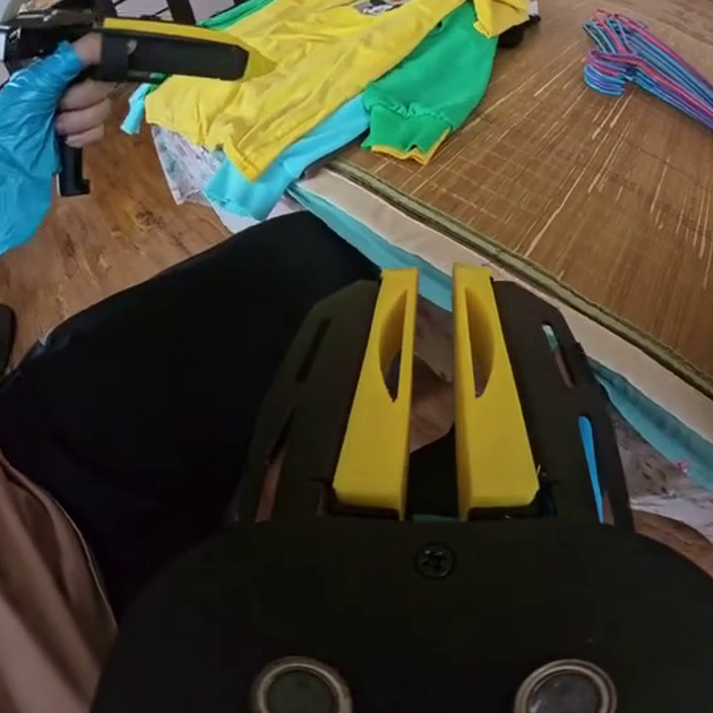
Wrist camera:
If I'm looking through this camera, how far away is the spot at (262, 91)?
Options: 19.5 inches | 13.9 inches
19.5 inches
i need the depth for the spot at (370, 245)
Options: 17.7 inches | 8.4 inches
17.7 inches
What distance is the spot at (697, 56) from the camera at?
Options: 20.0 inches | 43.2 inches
20.0 inches
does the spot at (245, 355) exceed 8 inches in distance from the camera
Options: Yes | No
Yes
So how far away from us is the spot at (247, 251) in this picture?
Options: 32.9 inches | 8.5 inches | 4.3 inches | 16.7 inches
16.7 inches
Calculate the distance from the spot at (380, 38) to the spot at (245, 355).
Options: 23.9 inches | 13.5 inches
23.9 inches
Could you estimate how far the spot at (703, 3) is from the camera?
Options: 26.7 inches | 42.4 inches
26.7 inches
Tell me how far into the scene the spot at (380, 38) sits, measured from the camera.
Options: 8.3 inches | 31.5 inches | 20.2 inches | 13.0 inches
20.2 inches
